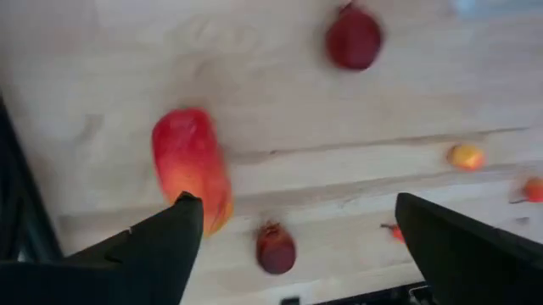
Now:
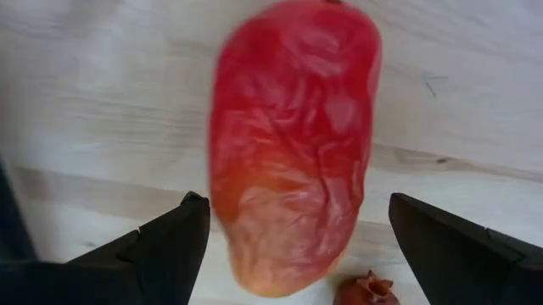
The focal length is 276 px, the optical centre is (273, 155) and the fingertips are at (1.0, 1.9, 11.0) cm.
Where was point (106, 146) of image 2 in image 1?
[107, 188]
